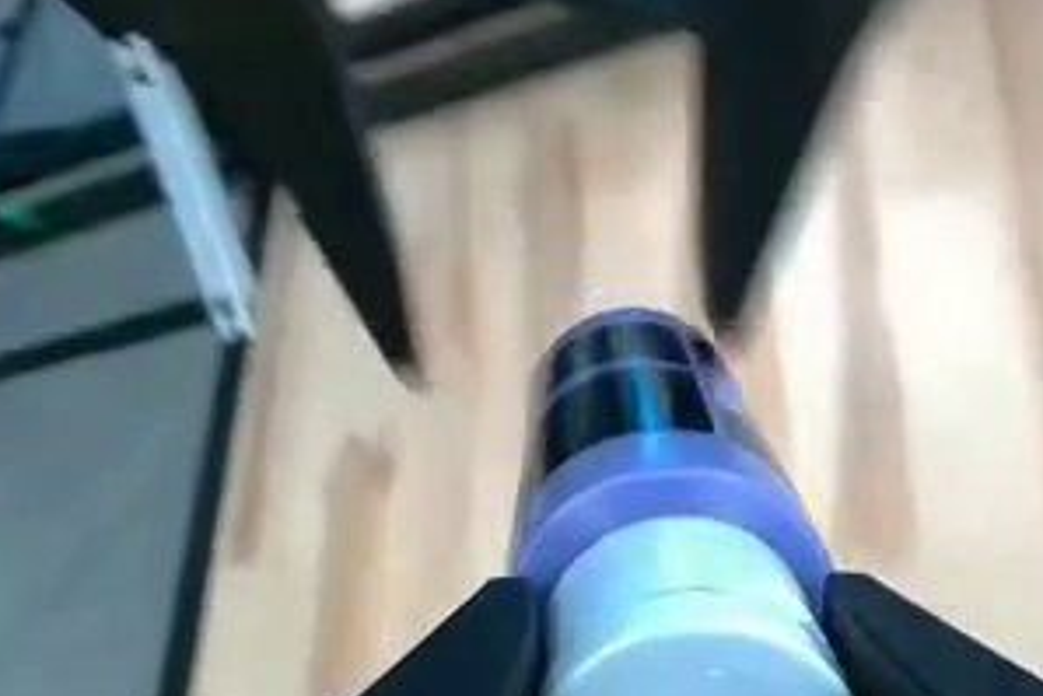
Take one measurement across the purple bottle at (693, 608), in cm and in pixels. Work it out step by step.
Physical span ~ 2.3 cm
Edges: (551, 619), (816, 599)
Span in pixels = sqrt((816 - 551)**2 + (619 - 599)**2) = 266 px
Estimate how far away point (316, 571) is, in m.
0.50
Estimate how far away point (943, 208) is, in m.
0.44
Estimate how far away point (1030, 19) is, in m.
0.46
